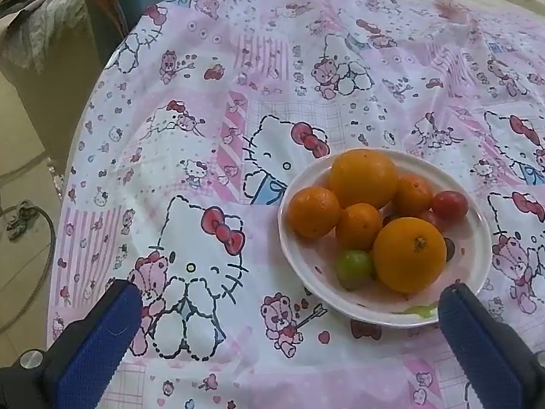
If the robot picked up the green fruit at (x=354, y=269), it would carry it to the red tomato at (x=449, y=205) by moving it to the right in the frame.
The red tomato at (x=449, y=205) is the target; the vertical direction the green fruit at (x=354, y=269) needs to travel in the image is up.
the on-screen vertical direction for getting the red tomato at (x=449, y=205) to the white plate at (x=377, y=305) is down
